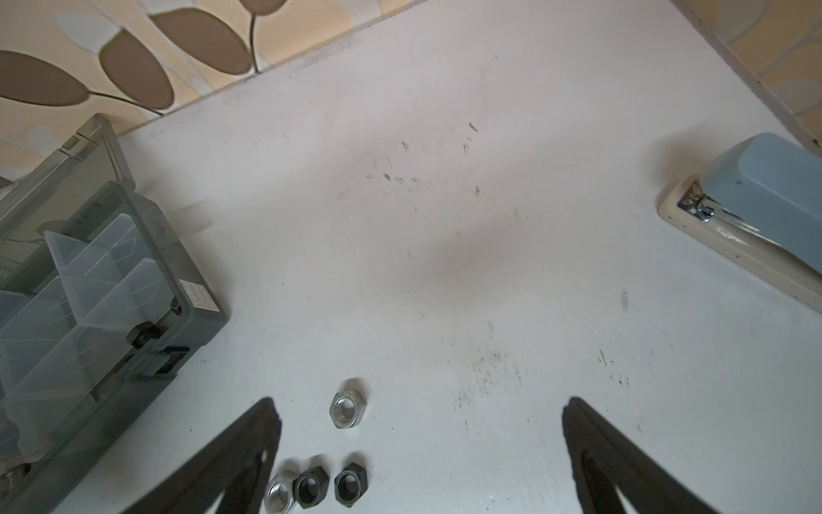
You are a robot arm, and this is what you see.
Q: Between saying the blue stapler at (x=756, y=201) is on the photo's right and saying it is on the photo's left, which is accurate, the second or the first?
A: the first
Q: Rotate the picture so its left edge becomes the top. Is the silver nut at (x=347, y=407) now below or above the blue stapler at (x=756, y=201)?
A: above
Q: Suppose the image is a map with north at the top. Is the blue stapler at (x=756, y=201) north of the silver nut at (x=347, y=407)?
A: yes
